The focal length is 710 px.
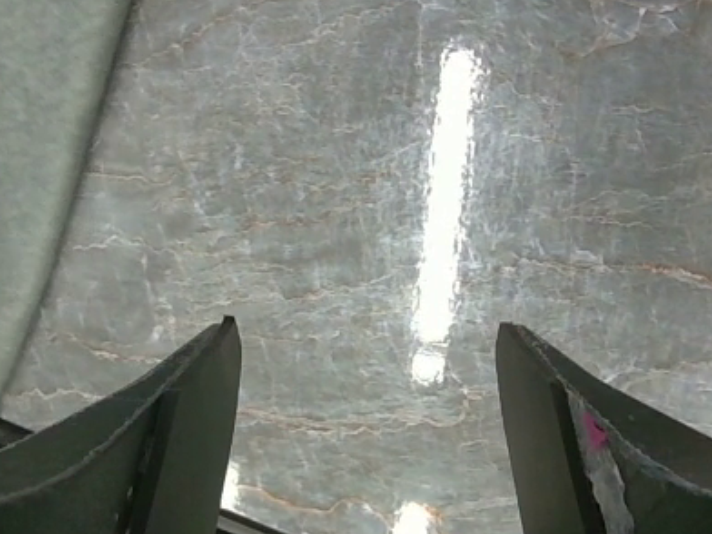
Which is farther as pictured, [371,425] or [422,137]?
[371,425]

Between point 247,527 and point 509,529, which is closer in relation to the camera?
point 509,529

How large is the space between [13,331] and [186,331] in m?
0.12

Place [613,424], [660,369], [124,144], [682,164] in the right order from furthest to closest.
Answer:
1. [124,144]
2. [660,369]
3. [682,164]
4. [613,424]

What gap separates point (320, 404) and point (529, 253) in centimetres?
11.8

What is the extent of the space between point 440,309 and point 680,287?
8.8cm

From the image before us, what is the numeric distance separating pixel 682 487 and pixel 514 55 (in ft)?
0.66

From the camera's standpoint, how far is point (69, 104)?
0.34m

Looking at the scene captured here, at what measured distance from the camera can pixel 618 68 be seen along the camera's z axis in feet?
0.75

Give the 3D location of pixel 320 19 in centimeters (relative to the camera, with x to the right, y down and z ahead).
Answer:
(-1.3, -9.5, 26.9)

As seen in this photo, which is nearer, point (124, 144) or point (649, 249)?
point (649, 249)

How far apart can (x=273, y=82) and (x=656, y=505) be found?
0.806ft

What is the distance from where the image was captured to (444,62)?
0.25 metres

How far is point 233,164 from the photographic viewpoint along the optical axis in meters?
0.30

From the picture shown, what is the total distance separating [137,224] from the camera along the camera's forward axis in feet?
1.10

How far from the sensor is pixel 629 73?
22.8cm

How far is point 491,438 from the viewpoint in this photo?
28.5 centimetres

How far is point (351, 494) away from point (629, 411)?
245 mm

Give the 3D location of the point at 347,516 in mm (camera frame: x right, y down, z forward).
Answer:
(-3, 114, 326)

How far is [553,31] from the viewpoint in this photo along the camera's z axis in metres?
0.23

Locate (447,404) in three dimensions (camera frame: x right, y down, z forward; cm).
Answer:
(3.7, 5.5, 28.9)

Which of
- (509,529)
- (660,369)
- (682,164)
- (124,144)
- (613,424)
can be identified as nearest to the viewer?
(613,424)

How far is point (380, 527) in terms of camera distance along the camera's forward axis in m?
0.32
